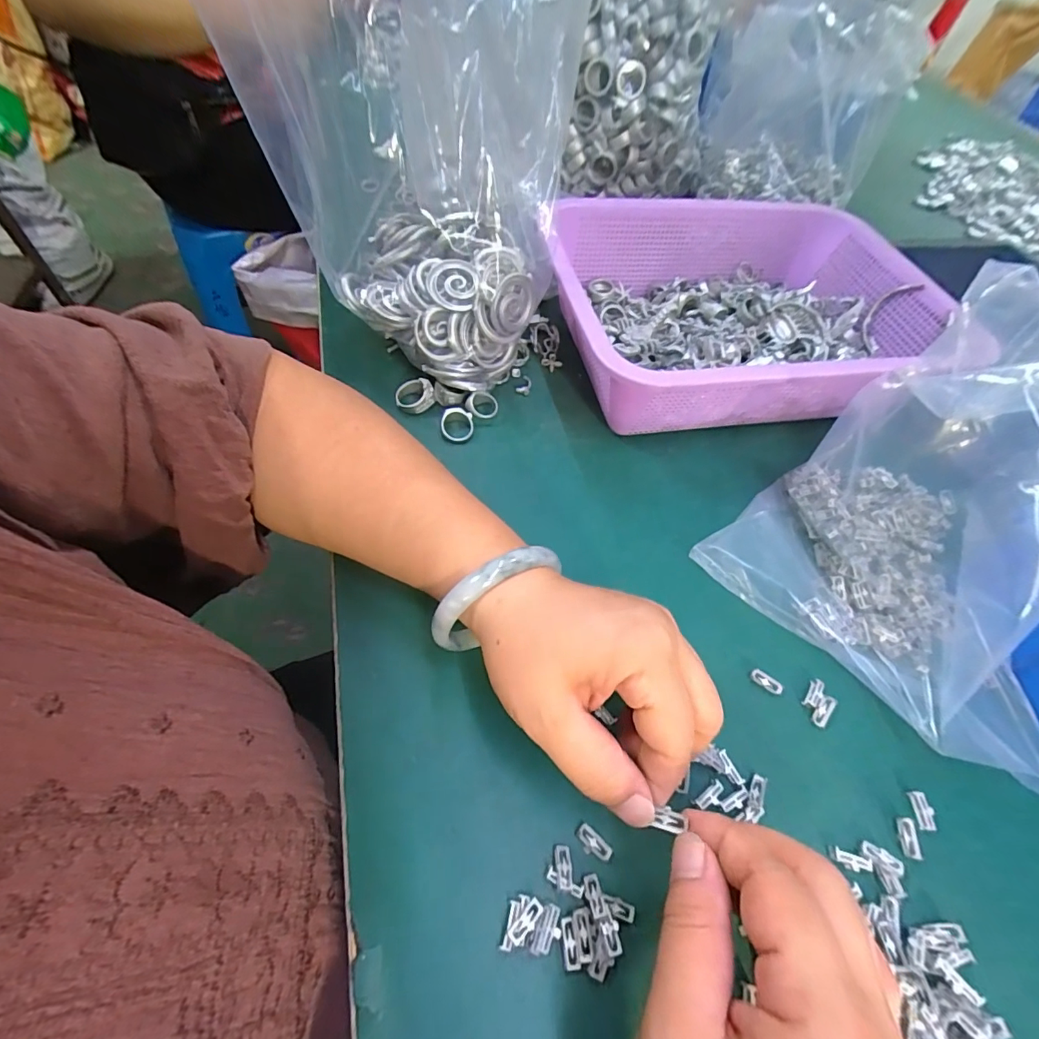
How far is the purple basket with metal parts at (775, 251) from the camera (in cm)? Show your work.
Edge pixels: (559, 304), (956, 304)
Physical size ≈ 32.2 cm
Apparent size = 956 - 559 = 397 px
Focal length ≈ 480 px
Depth = focal length * physical size / apparent size = 480 * 32.2 / 397 = 38.9 cm
